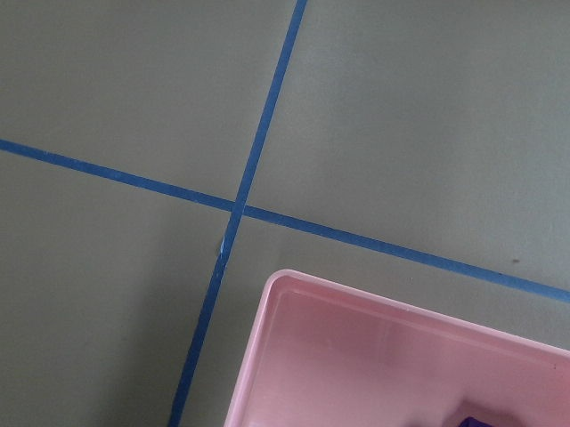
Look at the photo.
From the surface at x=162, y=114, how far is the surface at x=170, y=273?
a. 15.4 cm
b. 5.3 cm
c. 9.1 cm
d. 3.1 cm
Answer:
a. 15.4 cm
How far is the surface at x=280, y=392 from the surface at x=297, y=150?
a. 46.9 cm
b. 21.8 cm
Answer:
b. 21.8 cm
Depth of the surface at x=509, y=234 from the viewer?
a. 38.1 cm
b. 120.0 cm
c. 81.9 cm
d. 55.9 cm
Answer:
a. 38.1 cm
